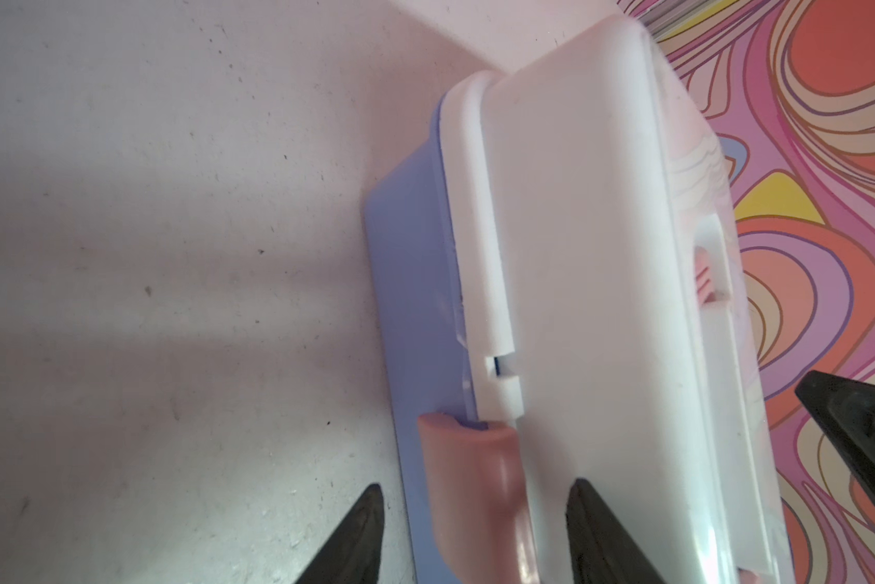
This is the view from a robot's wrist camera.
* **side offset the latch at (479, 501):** 2 millimeters right
